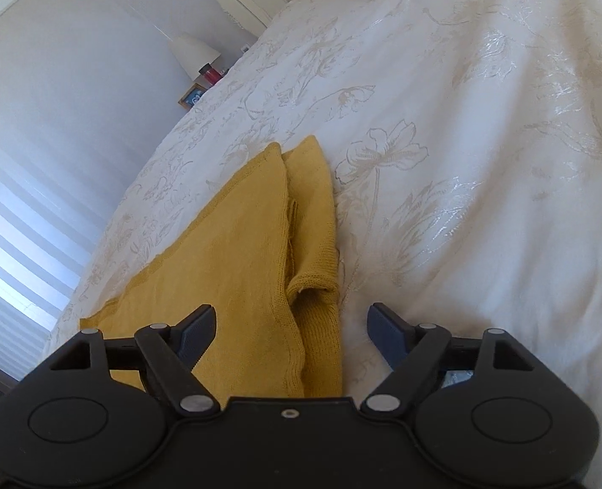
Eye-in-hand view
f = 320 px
Question: What's the length of the vector from the sleeve cuff at pixel (313, 281) to the red cup at pixel (209, 74)? (Unit: meters)
Answer: 1.335 m

Question: Which one is less deep in the scene, the lamp at pixel (194, 51) or the sleeve cuff at pixel (313, 281)?
Answer: the sleeve cuff

Question: The spot at pixel (253, 341) — depth? (Unit: meters)
Answer: 0.163 m

Question: Depth of the red cup at pixel (209, 74) from the viewer? (Unit: meters)
Answer: 1.184 m

Question: Which object has the greater depth, the spot at pixel (281, 198) or the spot at pixel (225, 40)?
Answer: the spot at pixel (225, 40)

Question: The spot at pixel (474, 202) — depth? (Unit: meters)
Answer: 0.121 m

Question: Could you estimate how far the spot at pixel (449, 78) is from the camera? (Unit: meters)
Answer: 0.167 m

